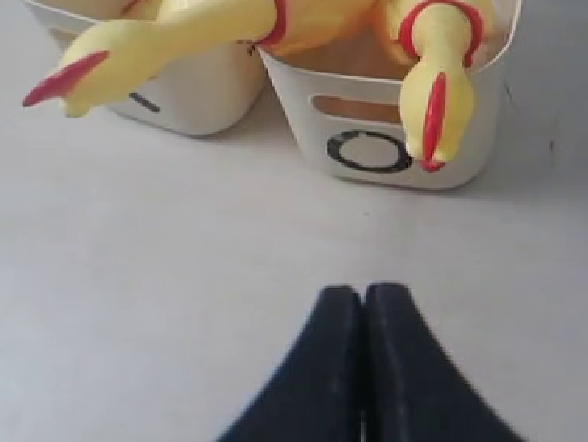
Input: distance camera the spot at (344, 231)
In centimeters, please.
Output: 58.4 cm
Input: What is the depth value of the spot at (355, 67) in centimeters?
Output: 54.8 cm
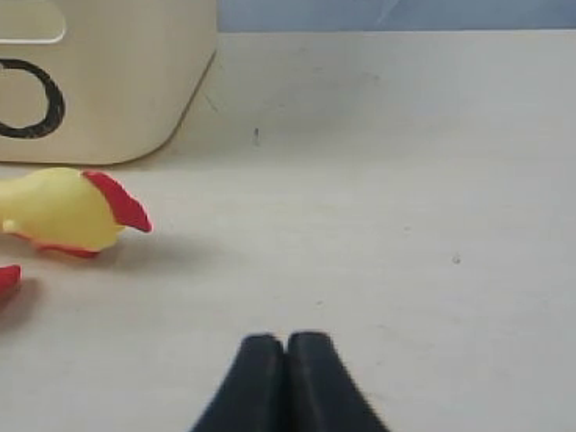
Input: distance camera the spot at (545, 415)
In centimeters, please.
Output: 33.2 cm
Input: What is the depth value of the spot at (280, 205) in centimeters?
Output: 46.4 cm
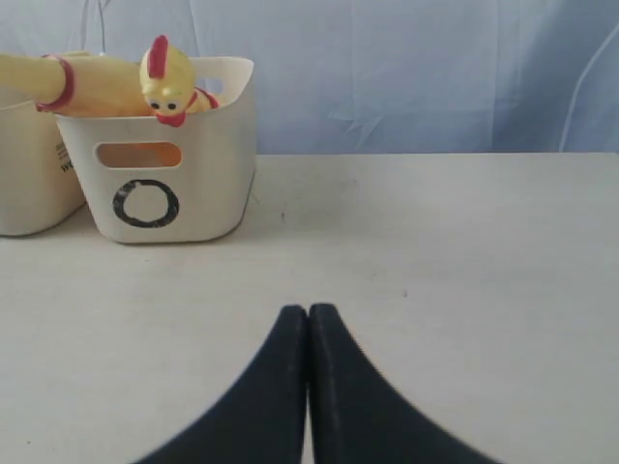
Input: distance camera the spot at (567, 117)
In centimeters, please.
Output: 76.6 cm
Input: What is the depth value of the spot at (127, 164) in centimeters?
Output: 45.9 cm
